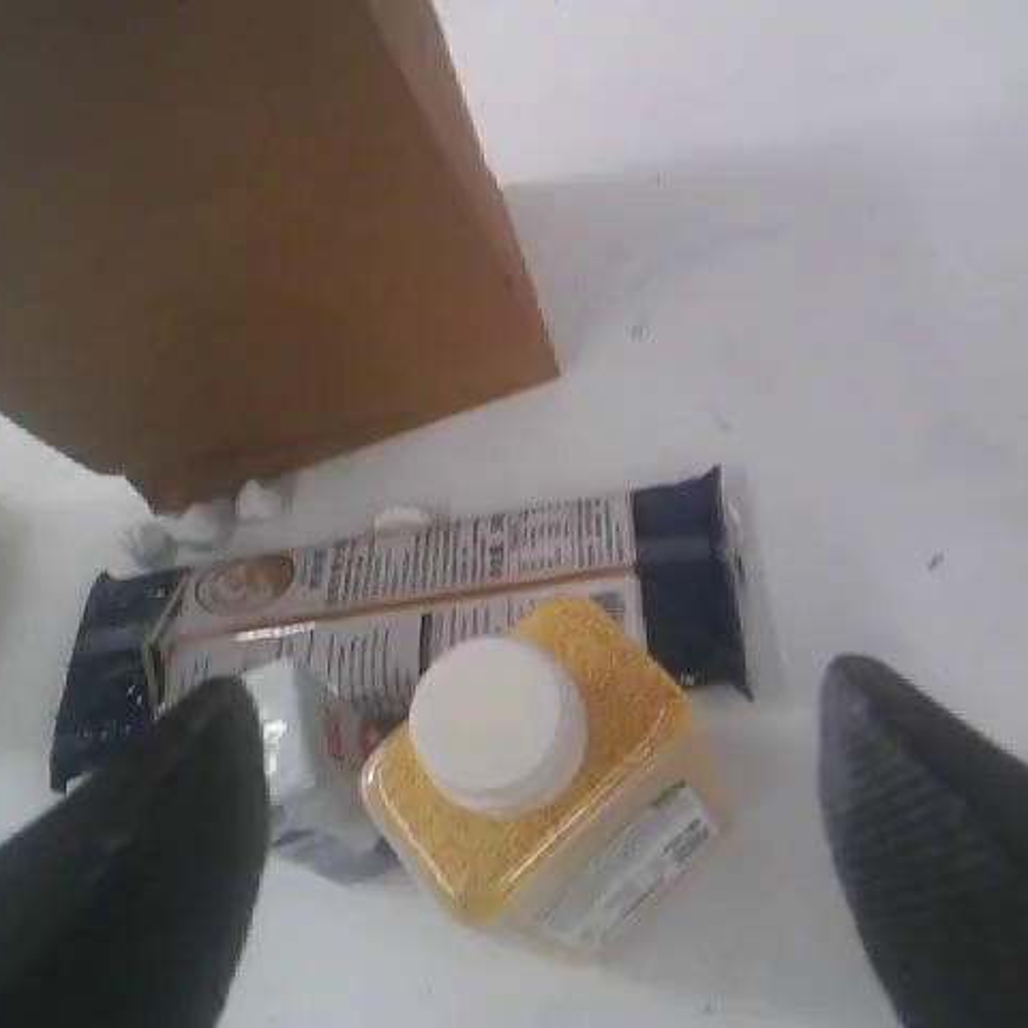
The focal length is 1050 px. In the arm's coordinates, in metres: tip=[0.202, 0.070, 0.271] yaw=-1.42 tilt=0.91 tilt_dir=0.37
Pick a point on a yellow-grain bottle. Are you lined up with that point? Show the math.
Yellow-grain bottle: at (542, 823)
Spot straight below the gripper: (727, 976)
Gap right in the image ≈ -0.031 m
Gap up in the image ≈ 0.023 m
Image right, in the arm's axes = (cos(yaw), sin(yaw)) = (cos(-1.42), sin(-1.42)) = (0.150, -0.989)
Image up, in the arm's axes = (-sin(yaw), cos(yaw)) = (0.989, 0.150)
Move = gap right · image right + gap up · image up = -0.031 · (0.150, -0.989) + 0.023 · (0.989, 0.150) = (0.018, 0.034) m
Target = tip + move = (0.202, 0.070) + (0.018, 0.034) = (0.220, 0.104) m
Length of the move = √(0.018² + 0.034²) = 0.038 m
Lined up (within 0.02 m)? 0.038 ≥ 0.02, so no
